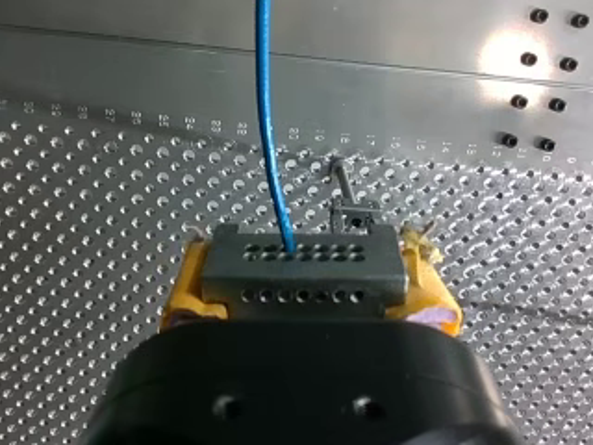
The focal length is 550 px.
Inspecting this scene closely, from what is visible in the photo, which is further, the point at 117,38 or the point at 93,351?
the point at 93,351

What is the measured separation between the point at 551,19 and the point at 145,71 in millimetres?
297

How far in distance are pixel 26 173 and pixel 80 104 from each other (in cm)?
7.3

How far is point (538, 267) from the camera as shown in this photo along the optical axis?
0.474m

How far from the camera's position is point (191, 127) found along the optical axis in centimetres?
42.8

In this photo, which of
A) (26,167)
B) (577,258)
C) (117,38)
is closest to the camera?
(117,38)

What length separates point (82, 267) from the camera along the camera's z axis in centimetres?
47.0

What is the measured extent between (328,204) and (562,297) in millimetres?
224

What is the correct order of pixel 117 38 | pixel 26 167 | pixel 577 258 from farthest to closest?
pixel 577 258
pixel 26 167
pixel 117 38

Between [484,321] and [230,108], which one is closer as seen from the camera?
[230,108]

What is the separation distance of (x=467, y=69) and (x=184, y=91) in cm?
21.2

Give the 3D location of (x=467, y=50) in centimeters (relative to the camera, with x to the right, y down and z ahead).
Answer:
(12.6, -12.6, 40.9)

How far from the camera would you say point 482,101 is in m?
0.422

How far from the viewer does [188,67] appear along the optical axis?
1.351 ft

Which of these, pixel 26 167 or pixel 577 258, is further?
pixel 577 258

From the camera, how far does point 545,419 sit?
20.97 inches

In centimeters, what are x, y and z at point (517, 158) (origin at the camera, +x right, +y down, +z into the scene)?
(17.5, -5.1, 43.9)

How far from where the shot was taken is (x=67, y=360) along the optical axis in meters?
0.505

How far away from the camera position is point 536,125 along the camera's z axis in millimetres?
430

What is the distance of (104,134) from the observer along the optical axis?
42.9 centimetres

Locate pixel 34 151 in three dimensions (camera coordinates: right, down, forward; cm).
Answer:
(-20.3, -5.5, 43.4)

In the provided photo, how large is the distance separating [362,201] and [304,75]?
105 mm

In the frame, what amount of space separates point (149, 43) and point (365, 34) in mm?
157
